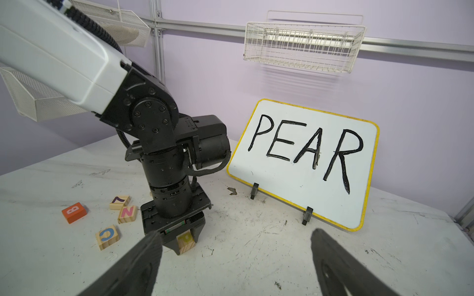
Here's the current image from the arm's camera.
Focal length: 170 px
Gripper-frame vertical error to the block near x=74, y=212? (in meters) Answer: 0.18 m down
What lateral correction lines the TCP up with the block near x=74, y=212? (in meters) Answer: 0.33 m to the left
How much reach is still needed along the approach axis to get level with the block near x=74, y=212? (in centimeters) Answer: 18 cm
